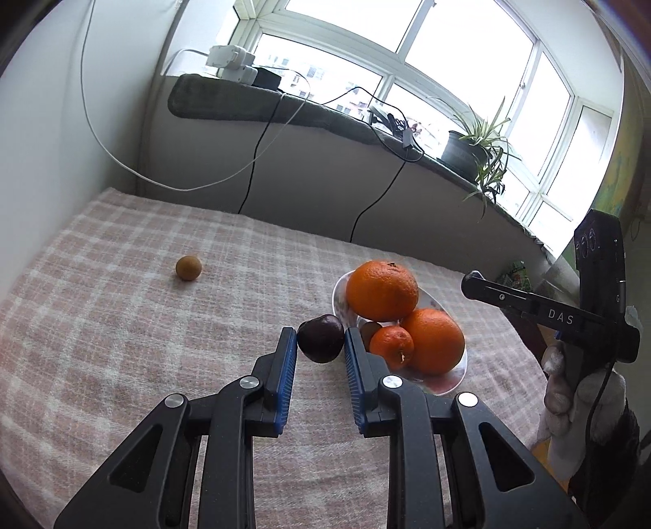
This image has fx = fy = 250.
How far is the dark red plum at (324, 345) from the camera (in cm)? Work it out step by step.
Real size ≈ 2.2 cm
Endpoints: (314, 318), (330, 361)
Apparent size = √((330 − 314)² + (361 − 318)²) = 46 px
Distance from the camera = focal length × real size / apparent size = 250 × 2.2 / 46 = 12.0 cm
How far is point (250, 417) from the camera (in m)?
0.064
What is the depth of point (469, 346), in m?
0.317
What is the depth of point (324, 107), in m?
0.397
